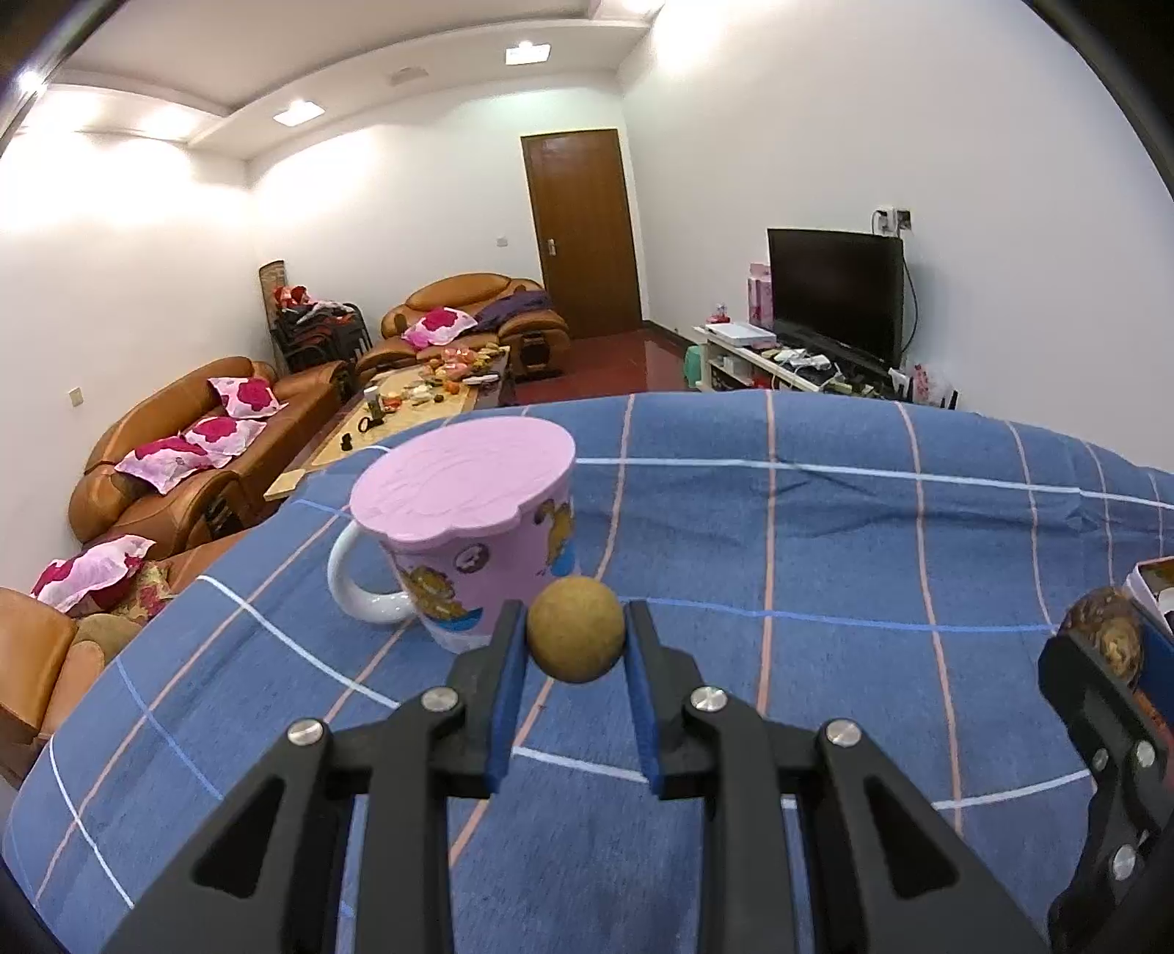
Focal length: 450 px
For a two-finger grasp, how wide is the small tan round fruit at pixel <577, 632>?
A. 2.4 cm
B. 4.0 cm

A

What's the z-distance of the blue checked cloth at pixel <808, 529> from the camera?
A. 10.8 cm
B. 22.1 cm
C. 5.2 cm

B

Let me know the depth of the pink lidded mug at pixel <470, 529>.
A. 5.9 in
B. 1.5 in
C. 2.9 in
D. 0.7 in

A

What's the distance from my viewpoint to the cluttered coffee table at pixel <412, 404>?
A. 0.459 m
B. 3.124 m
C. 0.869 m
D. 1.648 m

D

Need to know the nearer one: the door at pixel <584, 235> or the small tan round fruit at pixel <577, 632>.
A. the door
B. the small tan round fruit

B

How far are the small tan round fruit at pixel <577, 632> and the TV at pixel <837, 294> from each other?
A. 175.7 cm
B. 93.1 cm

A

